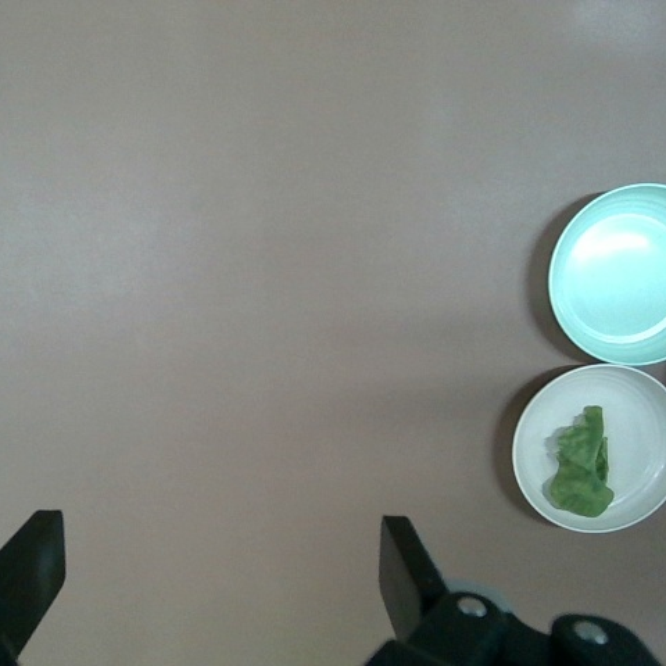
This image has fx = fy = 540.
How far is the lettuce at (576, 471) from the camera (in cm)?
63.4
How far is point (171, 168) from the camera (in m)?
0.601
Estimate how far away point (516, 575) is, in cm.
65.1
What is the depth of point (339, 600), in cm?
65.6
